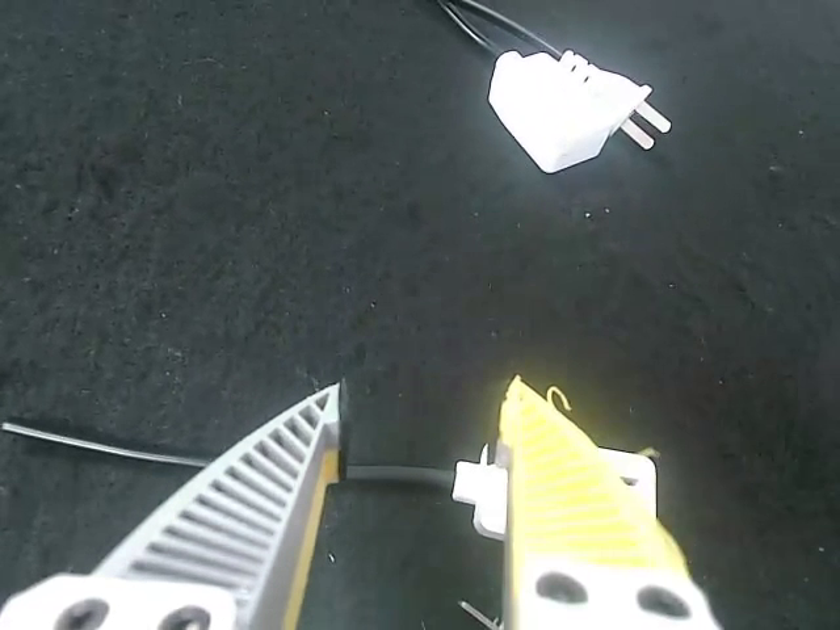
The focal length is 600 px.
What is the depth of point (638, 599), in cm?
7.4
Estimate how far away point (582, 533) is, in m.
0.085
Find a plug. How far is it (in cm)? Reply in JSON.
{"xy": [561, 108], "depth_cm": 23.4}
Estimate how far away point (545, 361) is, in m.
0.205
